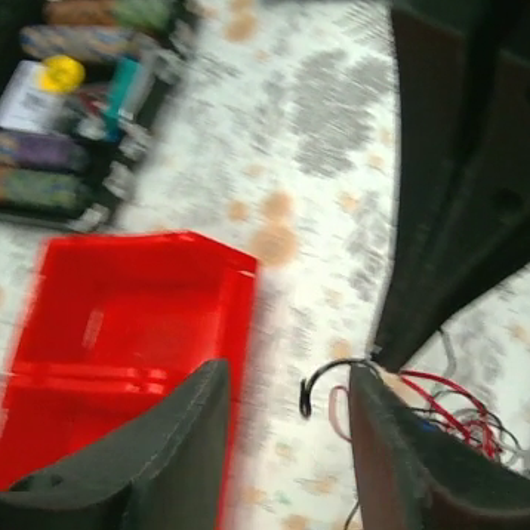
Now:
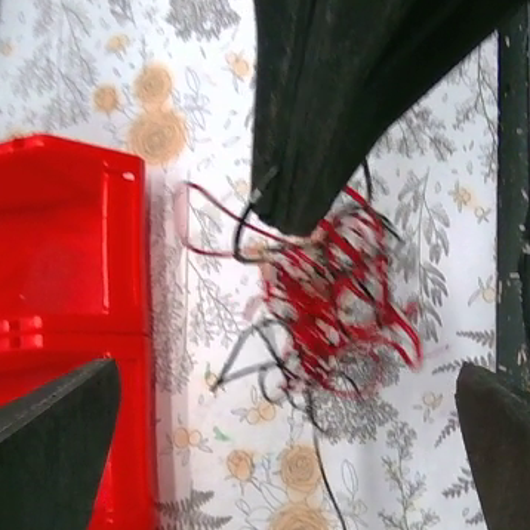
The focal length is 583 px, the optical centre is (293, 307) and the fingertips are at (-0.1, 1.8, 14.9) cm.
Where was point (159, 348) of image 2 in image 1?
[241, 415]
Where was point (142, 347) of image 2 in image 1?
[232, 409]
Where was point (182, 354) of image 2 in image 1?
[261, 424]
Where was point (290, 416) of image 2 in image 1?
[345, 494]
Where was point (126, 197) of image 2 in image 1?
[240, 289]
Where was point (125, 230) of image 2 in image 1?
[235, 315]
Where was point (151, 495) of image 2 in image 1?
out of view
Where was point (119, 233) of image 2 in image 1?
[229, 316]
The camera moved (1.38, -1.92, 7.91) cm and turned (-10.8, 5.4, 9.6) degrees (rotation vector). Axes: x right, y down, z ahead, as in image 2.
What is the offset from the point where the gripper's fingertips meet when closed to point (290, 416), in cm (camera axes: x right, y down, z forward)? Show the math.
Same point in image 1: (345, 494)
Lens distortion: small
Without the rotation = (345, 494) rotated by (10.8, -5.4, -9.6) degrees = (309, 372)
Shift in y = 372 − 416 = -44 px
Pixels from centre = 372 − 307 = 65 px
Depth = (focal length × move down − pixels from centre × move ahead) / shift = (583 × (-1.92) − 65 × 7.91) / (-44) = (-1119.36 − 514.15) / (-44) = -1633.51 / (-44) = 37.1 cm
Right of the camera = (x − centre x) × depth / focal length = (290 − 293) × 37.1 / 583 = -0.2 cm
Down from the camera = (y − centre y) × depth / focal length = (416 − 307) × 37.1 / 583 = 6.9 cm
From the fingertips = (right, down, depth) − fingertips = (-0.2, 6.9, 37.1) − (-0.1, 1.8, 14.9) = (-0.1, 5.1, 22.2) cm
Between the fingers? no
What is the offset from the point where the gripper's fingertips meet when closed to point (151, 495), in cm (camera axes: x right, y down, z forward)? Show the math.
Same point in image 1: out of view, so can't triangulate
Estimated depth ≈ 35.3 cm
Right of the camera = (x − centre x) × depth / focal length = (151 − 293) × 35.3 / 583 = -8.6 cm
Down from the camera = (y − centre y) × depth / focal length = (495 − 307) × 35.3 / 583 = 11.4 cm
From the fingertips = (right, down, depth) − fingertips = (-8.6, 11.4, 35.3) − (-0.1, 1.8, 14.9) = (-8.5, 9.6, 20.4) cm
Between the fingers? no
